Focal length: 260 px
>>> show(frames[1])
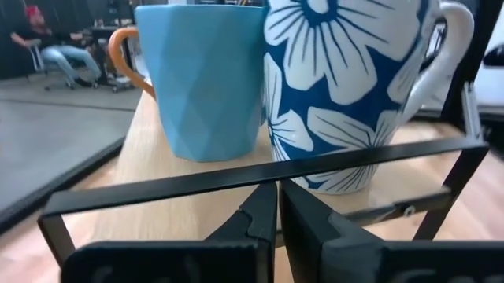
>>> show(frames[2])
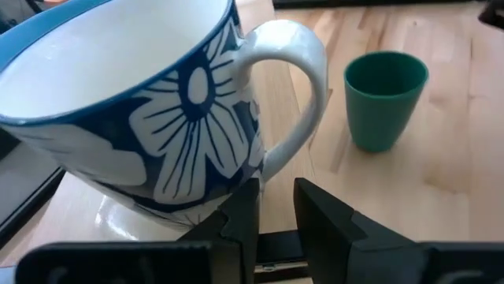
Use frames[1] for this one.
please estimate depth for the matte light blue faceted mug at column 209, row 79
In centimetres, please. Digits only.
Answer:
17.0
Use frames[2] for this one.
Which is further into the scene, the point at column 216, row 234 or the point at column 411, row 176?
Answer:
point at column 411, row 176
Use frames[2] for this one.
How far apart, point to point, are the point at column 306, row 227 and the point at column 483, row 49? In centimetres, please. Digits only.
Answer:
41.5
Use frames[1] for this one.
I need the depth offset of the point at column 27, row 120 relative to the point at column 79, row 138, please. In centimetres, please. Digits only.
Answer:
41.7
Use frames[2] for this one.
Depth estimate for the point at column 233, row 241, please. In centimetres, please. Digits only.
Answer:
5.8
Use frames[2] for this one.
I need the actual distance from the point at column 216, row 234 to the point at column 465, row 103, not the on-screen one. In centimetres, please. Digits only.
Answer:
35.9
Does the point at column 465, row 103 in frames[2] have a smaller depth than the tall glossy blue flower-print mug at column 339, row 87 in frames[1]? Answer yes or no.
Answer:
no
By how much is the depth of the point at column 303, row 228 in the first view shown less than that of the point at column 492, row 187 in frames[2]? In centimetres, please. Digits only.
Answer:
17.0
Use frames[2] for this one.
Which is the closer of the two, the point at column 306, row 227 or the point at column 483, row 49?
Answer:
point at column 306, row 227
